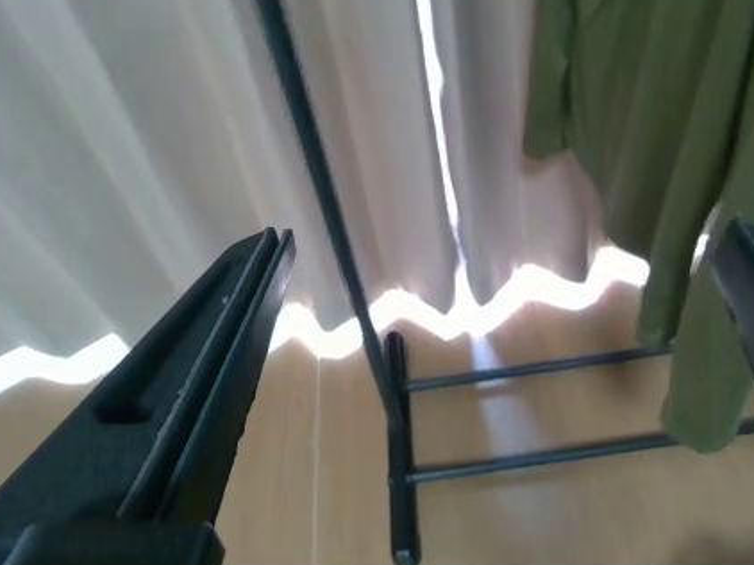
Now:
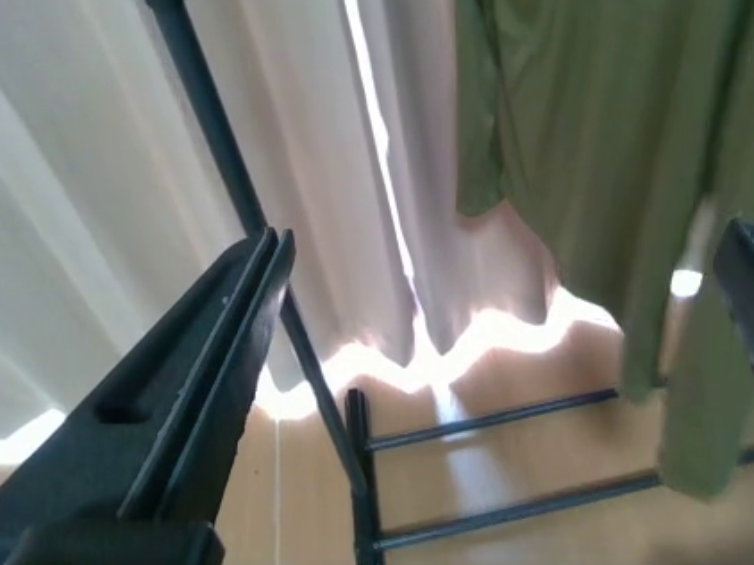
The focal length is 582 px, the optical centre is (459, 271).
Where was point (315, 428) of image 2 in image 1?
[357, 365]
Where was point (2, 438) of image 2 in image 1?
[66, 357]
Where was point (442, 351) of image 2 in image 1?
[481, 301]
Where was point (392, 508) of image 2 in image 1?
[425, 446]
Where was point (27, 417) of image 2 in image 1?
[89, 339]
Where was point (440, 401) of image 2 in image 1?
[476, 349]
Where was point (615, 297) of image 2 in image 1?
[660, 251]
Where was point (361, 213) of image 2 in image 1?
[412, 158]
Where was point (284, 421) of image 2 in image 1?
[326, 359]
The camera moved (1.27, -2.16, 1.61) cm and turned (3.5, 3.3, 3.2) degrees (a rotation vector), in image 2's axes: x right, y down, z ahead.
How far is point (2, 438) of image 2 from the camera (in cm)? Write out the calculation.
Same point in image 1: (66, 357)
Lens distortion: small
Without the rotation = (66, 357) rotated by (-3.5, -3.3, -3.2) degrees = (17, 422)
Shift in y = 422 − 438 = -16 px
Pixels from centre = 422 − 271 = 151 px
Depth = (focal length × move down − pixels from centre × move ahead) / shift = (582 × (-2.16) − 151 × 1.61) / (-16) = (-1257.12 − 243.11) / (-16) = -1500.23 / (-16) = 93.8 cm
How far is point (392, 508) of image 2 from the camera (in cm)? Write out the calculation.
Same point in image 1: (425, 446)
Lens distortion: small
Without the rotation = (425, 446) rotated by (-3.5, -3.3, -3.2) degrees = (401, 489)
Shift in y = 489 − 508 = -19 px
Pixels from centre = 489 − 271 = 218 px
Depth = (focal length × move down − pixels from centre × move ahead) / shift = (582 × (-2.16) − 218 × 1.61) / (-19) = (-1257.12 − 350.98) / (-19) = -1608.1 / (-19) = 84.6 cm
